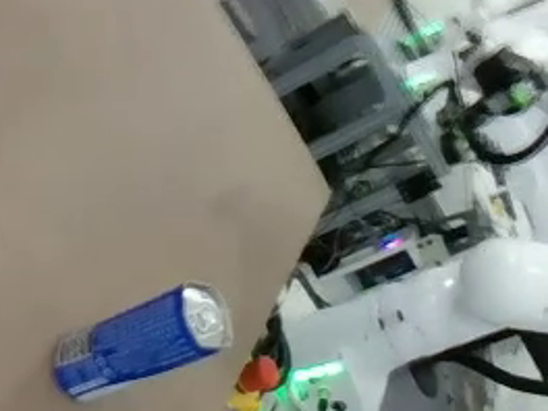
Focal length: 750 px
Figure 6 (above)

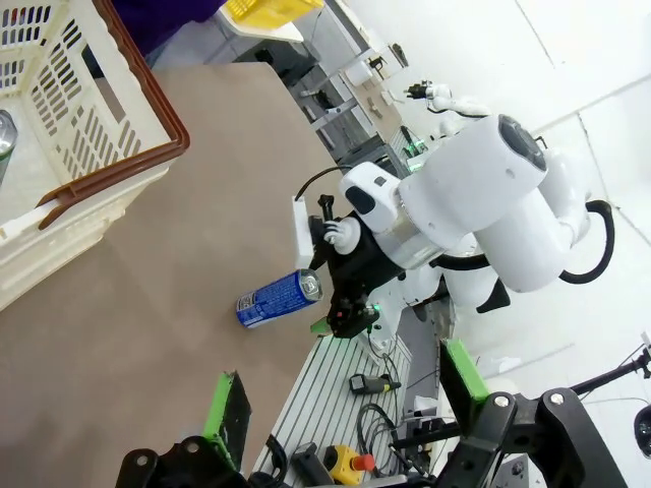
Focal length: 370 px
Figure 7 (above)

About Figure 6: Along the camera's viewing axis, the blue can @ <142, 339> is 475 mm out.
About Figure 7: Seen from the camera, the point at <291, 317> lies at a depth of 636 mm.
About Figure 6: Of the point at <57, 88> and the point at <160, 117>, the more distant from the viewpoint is the point at <160, 117>.
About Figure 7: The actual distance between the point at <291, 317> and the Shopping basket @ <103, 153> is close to 415 mm.
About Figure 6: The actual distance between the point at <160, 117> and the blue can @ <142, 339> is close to 366 mm.
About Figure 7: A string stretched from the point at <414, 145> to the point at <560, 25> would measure 2630 mm.
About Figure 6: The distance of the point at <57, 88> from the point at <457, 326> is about 585 mm.
